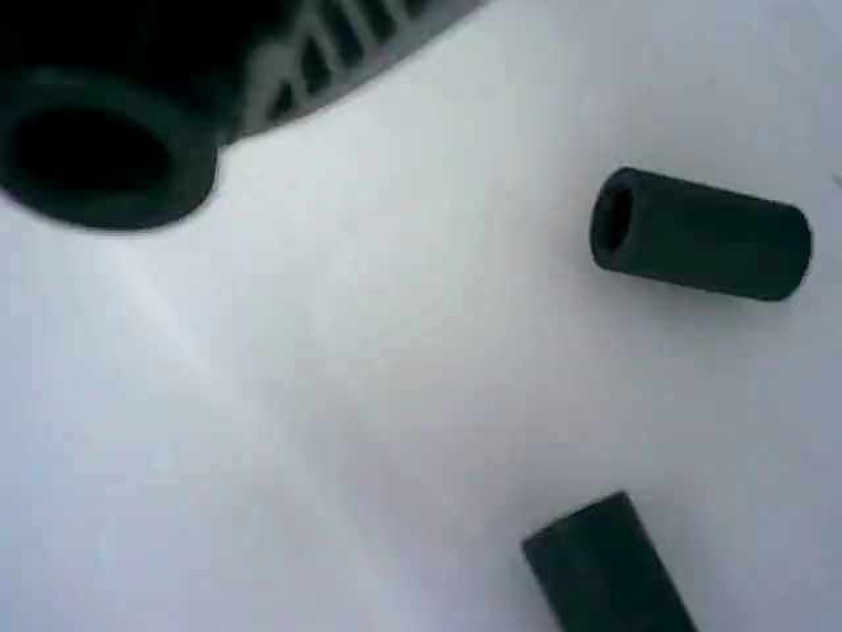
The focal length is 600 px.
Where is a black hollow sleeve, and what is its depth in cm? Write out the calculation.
Pixel: (665, 229)
Opposite edges: (690, 286), (712, 188)
Size in the image = sqrt((712 - 690)^2 + (286 - 188)^2) = 100 px
True size: about 1.8 cm
Depth = focal length * true size / size in the image = 600 * 1.8 / 100 = 10.8 cm
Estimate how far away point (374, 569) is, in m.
0.097
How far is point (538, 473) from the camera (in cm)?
10.9
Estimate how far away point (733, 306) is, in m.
0.130
